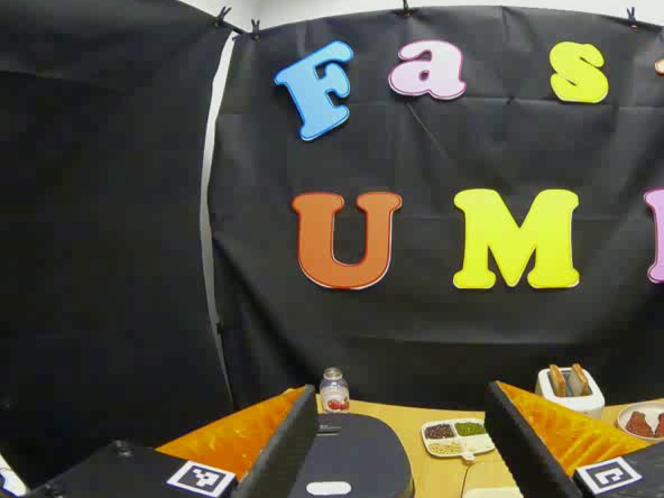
### Tell me the distance between the camera and the toaster seen at (571,388).
519 mm

### Tell me the distance between the camera and pixel (449,305).
856 mm

### Tell me the distance between the camera and the plate seen at (652,415).
441 mm

### Tell me the distance between the camera and pixel (317,43).
1013 mm

### Tell me the distance between the camera and pixel (652,295).
640 mm

### Tell me the distance between the camera and pixel (232,138).
1083 mm

### What's the z-distance of pixel (462,243) from the camera?
860 mm

### Tell me how far it is between the plate seen at (652,415) and pixel (317,43).
1501 mm

